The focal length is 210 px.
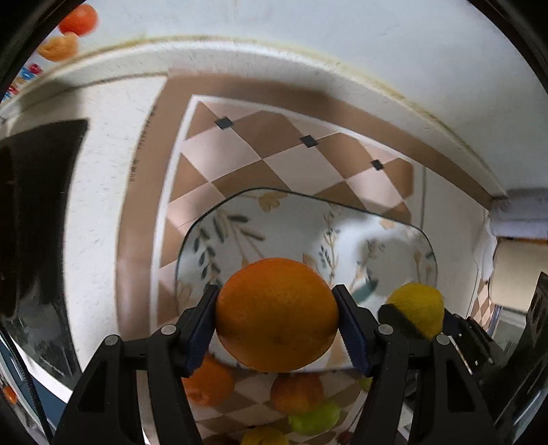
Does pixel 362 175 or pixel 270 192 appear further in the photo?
pixel 362 175

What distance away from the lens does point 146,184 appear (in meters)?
0.157

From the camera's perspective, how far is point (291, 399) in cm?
15.6

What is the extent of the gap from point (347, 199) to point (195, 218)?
0.460 feet

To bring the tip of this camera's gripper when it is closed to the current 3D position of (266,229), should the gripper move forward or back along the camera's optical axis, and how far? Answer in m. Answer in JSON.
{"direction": "forward", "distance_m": 0.037}

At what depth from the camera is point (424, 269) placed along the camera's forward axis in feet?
0.654

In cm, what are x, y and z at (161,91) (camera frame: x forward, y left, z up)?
(15.3, 11.4, 14.2)

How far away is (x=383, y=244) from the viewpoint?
0.612ft

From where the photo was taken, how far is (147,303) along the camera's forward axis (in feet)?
0.525

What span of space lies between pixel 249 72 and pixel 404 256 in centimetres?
24.5

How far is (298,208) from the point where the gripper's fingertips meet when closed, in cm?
6.9

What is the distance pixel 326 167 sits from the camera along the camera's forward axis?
18.7 cm

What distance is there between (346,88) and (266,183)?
0.124m

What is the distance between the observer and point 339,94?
0.558 feet

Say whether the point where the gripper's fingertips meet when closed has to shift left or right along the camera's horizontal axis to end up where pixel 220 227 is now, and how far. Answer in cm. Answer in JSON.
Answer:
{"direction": "left", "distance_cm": 4.3}

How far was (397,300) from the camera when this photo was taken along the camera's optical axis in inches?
5.86

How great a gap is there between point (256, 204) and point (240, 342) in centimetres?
10.8

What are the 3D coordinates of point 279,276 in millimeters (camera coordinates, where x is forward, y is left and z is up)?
(96, -2, -20)

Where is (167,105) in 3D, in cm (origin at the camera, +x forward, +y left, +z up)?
(15.6, 10.4, 12.2)

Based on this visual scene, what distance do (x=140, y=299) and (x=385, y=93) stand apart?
306mm

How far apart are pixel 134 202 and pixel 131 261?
5.3 cm

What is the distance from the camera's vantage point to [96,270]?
149mm

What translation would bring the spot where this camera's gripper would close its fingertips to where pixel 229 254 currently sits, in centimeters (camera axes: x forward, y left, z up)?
(3.3, 3.5, 1.7)

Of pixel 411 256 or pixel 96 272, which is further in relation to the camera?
pixel 411 256
